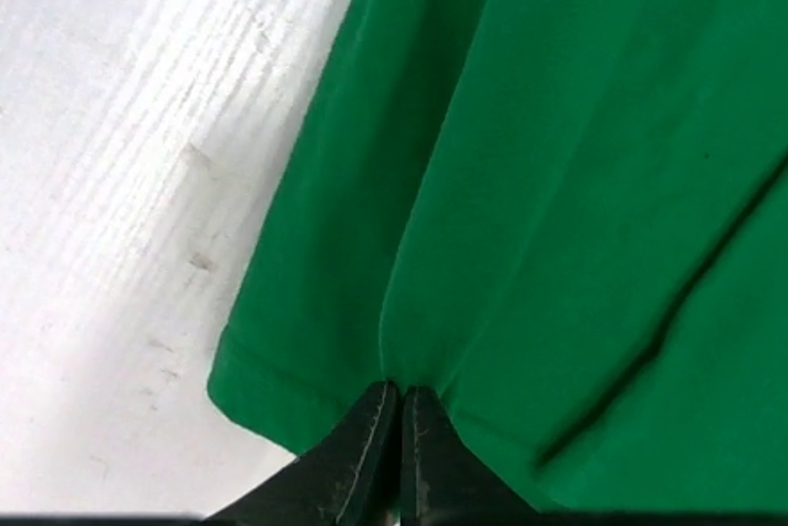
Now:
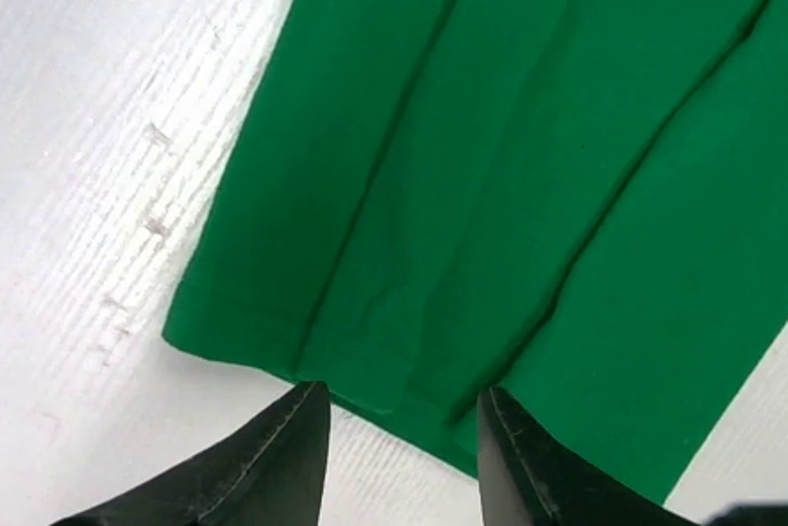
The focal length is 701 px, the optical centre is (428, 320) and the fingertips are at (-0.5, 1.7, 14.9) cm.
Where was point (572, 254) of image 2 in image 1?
[684, 284]
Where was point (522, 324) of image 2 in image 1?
[620, 362]
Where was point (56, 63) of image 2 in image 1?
[75, 77]
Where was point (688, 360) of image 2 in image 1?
out of view
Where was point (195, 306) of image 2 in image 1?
[236, 362]
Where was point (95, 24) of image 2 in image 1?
[117, 26]
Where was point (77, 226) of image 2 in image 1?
[113, 262]
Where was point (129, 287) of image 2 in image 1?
[175, 327]
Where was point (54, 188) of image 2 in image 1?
[84, 221]
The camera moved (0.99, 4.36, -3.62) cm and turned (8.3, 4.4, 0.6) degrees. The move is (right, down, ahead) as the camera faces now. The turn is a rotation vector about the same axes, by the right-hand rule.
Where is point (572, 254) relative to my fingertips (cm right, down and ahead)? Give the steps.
Same point in image 1: (684, 284)
Lens distortion: small
Without the rotation = (684, 284) rotated by (-8.3, -4.4, -0.6) degrees = (625, 383)
Parallax in y = 383 - 254 = 129 px
Pixels from centre = 383 - 320 = 63 px
Depth = (focal length * move down - pixels from centre * move ahead) / parallax = (701 * 4.36 - 63 * (-3.62)) / 129 = (3056.36 - (-228.06)) / 129 = 3284.42 / 129 = 25.5 cm
Right of the camera = (x - centre x) * depth / focal length = (572 - 428) * 25.5 / 701 = 5.2 cm
Down from the camera = (y - centre y) * depth / focal length = (254 - 320) * 25.5 / 701 = -2.4 cm
From the fingertips = (right, down, depth) - fingertips = (5.2, -2.4, 25.5) - (-0.5, 1.7, 14.9) = (5.7, -4.1, 10.6) cm
Between the fingers? no
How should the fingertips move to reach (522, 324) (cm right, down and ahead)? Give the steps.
Same point in image 1: (620, 362)
Lens distortion: small
Without the rotation = (620, 362) rotated by (-8.3, -4.4, -0.6) degrees = (567, 462)
Parallax in y = 462 - 324 = 138 px
Pixels from centre = 462 - 320 = 142 px
Depth = (focal length * move down - pixels from centre * move ahead) / parallax = (701 * 4.36 - 142 * (-3.62)) / 138 = (3056.36 - (-514.04)) / 138 = 3570.4 / 138 = 25.9 cm
Right of the camera = (x - centre x) * depth / focal length = (522 - 428) * 25.9 / 701 = 3.5 cm
Down from the camera = (y - centre y) * depth / focal length = (324 - 320) * 25.9 / 701 = 0.1 cm
From the fingertips = (right, down, depth) - fingertips = (3.5, 0.1, 25.9) - (-0.5, 1.7, 14.9) = (4.0, -1.6, 11.0) cm
Between the fingers? no
